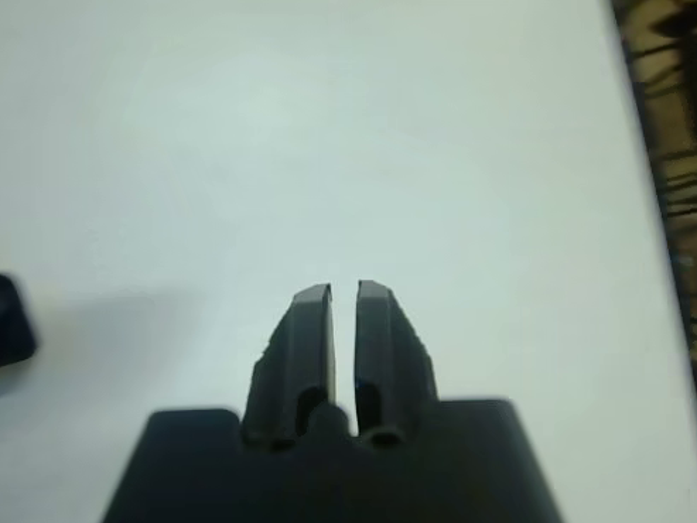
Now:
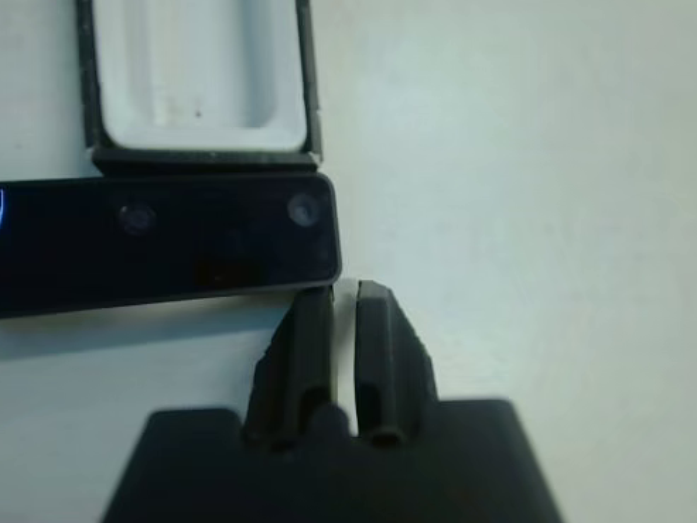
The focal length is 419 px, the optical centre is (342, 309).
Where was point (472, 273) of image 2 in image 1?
[139, 317]
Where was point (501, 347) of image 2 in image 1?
[177, 371]
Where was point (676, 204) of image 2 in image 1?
[318, 234]
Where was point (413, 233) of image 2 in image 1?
[71, 294]
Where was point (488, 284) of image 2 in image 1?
[156, 323]
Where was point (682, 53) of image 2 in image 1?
[307, 117]
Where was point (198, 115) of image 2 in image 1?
out of view
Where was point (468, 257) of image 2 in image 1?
[132, 305]
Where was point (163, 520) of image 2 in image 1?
on the gripper
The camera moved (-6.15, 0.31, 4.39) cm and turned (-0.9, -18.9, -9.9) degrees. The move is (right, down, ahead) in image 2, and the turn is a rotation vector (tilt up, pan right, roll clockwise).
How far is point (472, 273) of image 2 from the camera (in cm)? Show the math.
Match in image 1: (139, 317)
Lens distortion: small
With the camera's turn undone = (139, 317) rotated by (0.9, 18.9, 9.9) degrees = (292, 289)
Shift in x = 292 − 472 = -180 px
Pixels from centre = 292 − 342 = -50 px
Depth = (focal length × move right − pixels from centre × move ahead) / shift = (419 × (-6.15) − (-50) × 4.39) / (-180) = (-2576.85 − (-219.5)) / (-180) = -2357.35 / (-180) = 13.1 cm
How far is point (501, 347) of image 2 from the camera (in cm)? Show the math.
Match in image 1: (177, 371)
Lens distortion: small
With the camera's turn undone = (177, 371) rotated by (0.9, 18.9, 9.9) degrees = (316, 344)
Shift in x = 316 − 501 = -185 px
Pixels from centre = 316 − 342 = -26 px
Depth = (focal length × move right − pixels from centre × move ahead) / shift = (419 × (-6.15) − (-26) × 4.39) / (-185) = (-2576.85 − (-114.14)) / (-185) = -2462.71 / (-185) = 13.3 cm
